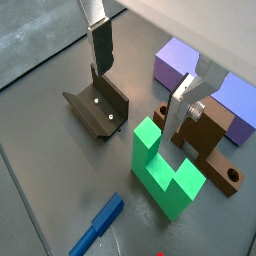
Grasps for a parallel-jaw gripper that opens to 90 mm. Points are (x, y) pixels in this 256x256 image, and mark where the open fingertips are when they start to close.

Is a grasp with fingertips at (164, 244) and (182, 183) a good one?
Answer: No

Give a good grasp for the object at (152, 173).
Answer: [[165, 219], [179, 151]]

